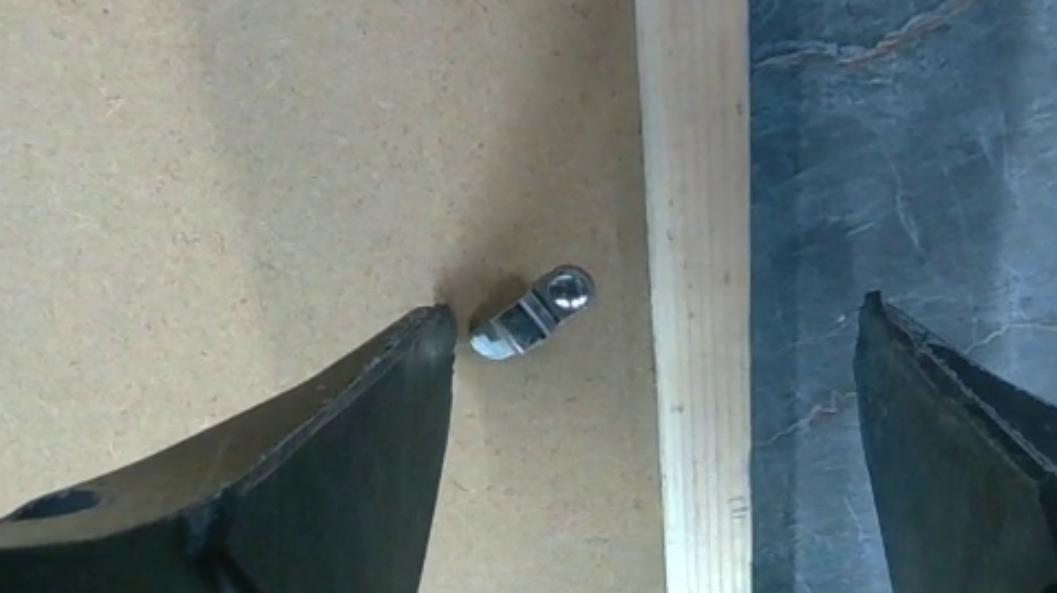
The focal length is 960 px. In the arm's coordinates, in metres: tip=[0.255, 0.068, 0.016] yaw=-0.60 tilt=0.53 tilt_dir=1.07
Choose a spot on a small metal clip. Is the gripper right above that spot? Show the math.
Small metal clip: pixel (561, 292)
Where the gripper would land: (653, 324)
Error right in the picture ≈ -0.015 m
Error up in the picture ≈ 0.003 m
Picture right, in the arm's axes = (cos(yaw), sin(yaw)) = (cos(-0.60), sin(-0.60)) = (0.825, -0.565)
Picture up, in the arm's axes = (-sin(yaw), cos(yaw)) = (0.565, 0.825)
Move = error right × picture right + error up × picture up = -0.015 × (0.825, -0.565) + 0.003 × (0.565, 0.825) = (-0.011, 0.011) m
New position = tip + move = (0.255, 0.068) + (-0.011, 0.011) = (0.244, 0.079) m
Length of the move = √((-0.011)² + 0.011²) = 0.016 m
Lined up (within 0.02 m)? 0.016 < 0.02, so yes
